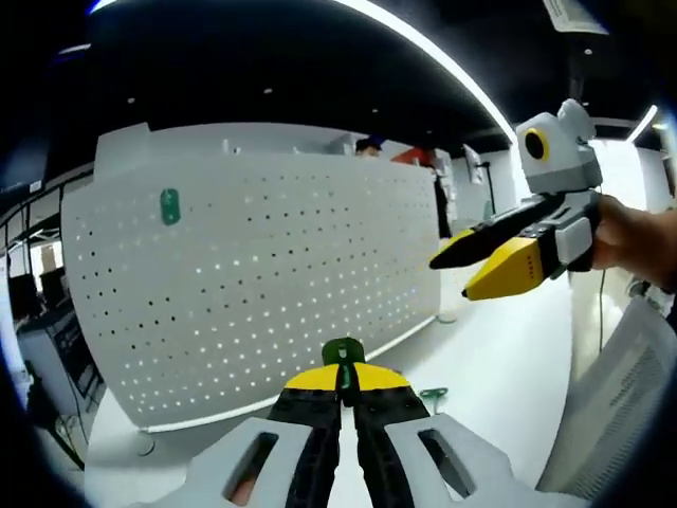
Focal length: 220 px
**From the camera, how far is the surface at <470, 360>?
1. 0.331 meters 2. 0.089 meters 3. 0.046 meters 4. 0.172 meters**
1

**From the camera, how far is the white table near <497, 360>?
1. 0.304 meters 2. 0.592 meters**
1

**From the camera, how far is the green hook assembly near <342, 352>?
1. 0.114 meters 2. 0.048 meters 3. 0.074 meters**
1

